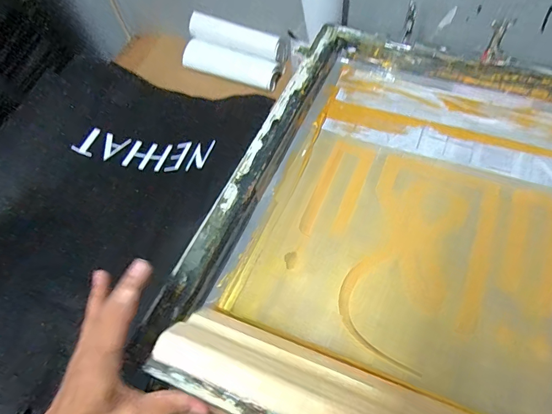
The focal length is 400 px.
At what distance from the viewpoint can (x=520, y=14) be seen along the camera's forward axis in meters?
0.626

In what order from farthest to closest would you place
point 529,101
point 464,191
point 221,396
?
point 529,101
point 464,191
point 221,396

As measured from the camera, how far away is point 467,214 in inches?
18.35

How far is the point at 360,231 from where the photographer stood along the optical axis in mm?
468

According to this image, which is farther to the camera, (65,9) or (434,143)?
(65,9)

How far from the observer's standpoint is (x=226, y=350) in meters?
0.285

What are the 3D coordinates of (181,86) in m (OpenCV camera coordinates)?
(-0.245, -0.314, 1.028)

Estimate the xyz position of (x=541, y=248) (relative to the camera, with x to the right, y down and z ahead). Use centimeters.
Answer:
(29.3, 4.5, 43.6)

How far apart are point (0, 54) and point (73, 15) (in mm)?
279

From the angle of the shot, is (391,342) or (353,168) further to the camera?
(353,168)

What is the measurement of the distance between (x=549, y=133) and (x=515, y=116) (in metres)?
0.048

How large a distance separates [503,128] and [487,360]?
1.057 feet

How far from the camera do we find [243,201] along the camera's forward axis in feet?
1.485

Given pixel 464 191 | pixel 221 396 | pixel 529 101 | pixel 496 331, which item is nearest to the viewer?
pixel 221 396

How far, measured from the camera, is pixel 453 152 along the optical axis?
0.522 m

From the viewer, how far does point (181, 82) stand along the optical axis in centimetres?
102.8

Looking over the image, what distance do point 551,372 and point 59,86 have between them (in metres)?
1.137

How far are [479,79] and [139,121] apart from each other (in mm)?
582

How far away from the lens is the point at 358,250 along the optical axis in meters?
0.453

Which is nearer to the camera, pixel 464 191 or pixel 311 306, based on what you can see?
pixel 311 306

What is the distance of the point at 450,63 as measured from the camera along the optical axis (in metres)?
0.585

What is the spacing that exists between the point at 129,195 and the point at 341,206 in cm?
41.2

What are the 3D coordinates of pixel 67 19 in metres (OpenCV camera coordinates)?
(-0.567, -0.510, 1.077)
